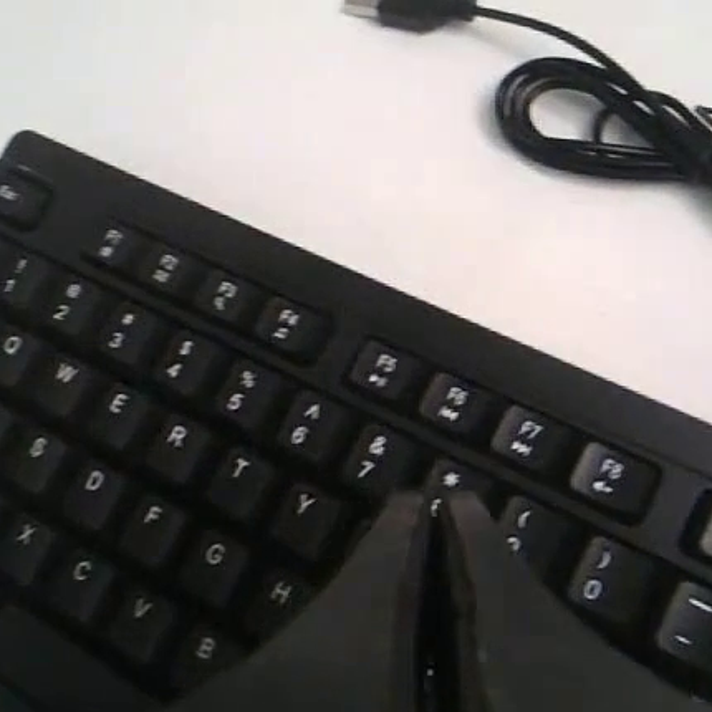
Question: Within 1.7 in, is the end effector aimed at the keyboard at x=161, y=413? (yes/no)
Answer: no

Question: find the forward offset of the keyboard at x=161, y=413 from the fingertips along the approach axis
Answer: about 8.8 cm

